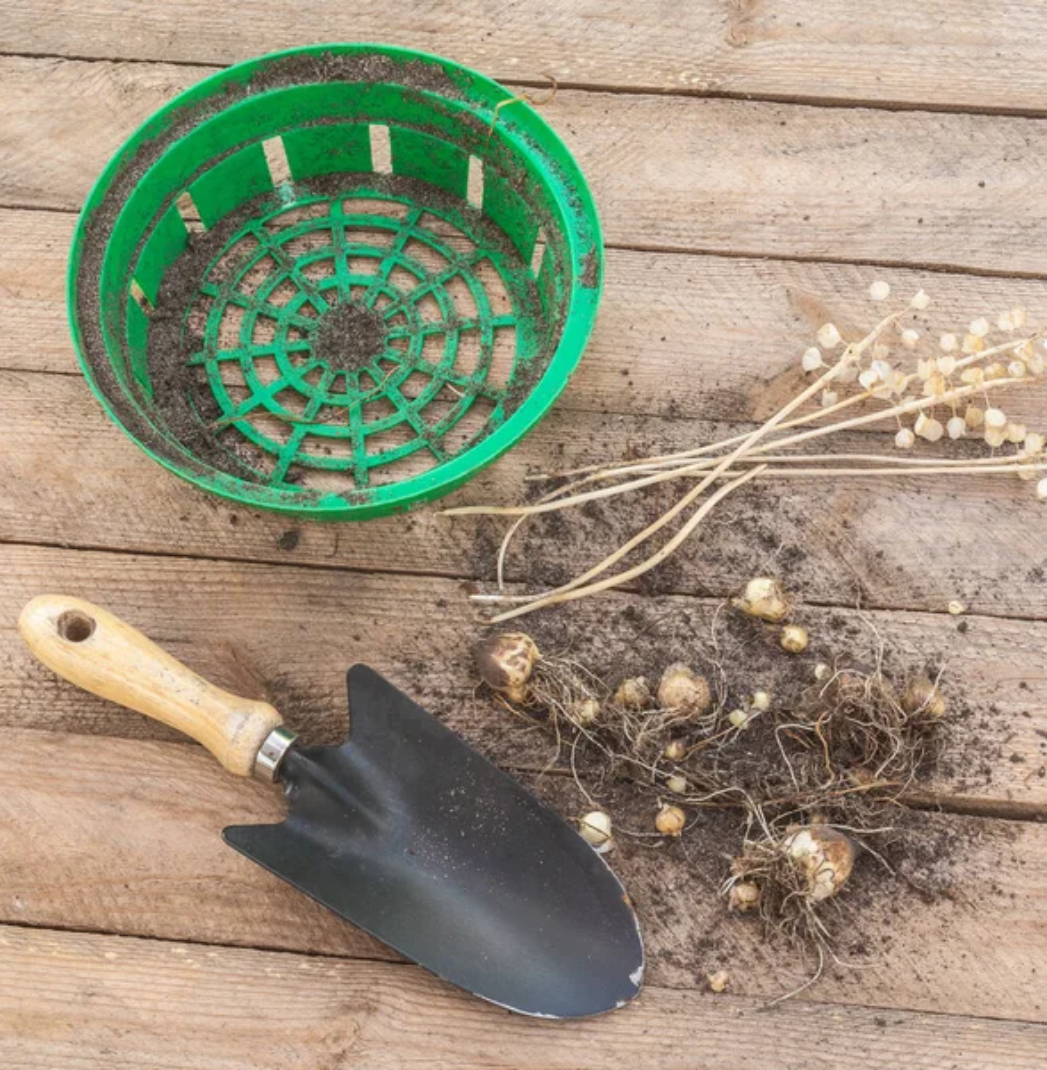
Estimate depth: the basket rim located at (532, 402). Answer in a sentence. I'd estimate 0.601 m.
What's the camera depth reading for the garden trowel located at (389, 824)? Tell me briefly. 0.626 m from the camera.
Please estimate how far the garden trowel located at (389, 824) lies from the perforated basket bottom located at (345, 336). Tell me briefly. Somewhere around 0.209 m.
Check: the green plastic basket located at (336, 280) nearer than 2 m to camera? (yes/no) yes
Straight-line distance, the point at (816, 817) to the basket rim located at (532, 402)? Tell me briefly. Approximately 0.205 m.
